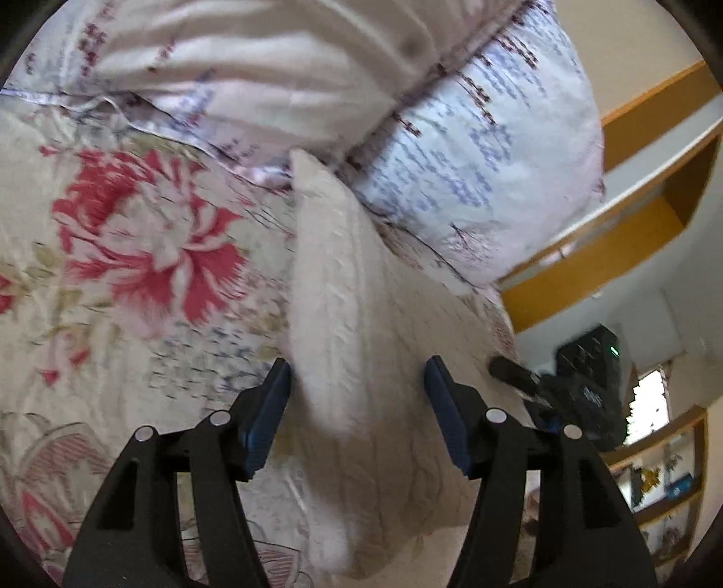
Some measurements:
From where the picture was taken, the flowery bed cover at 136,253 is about 9.8 cm away.
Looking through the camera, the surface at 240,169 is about 17.3 cm away.
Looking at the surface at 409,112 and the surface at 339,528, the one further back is the surface at 409,112.
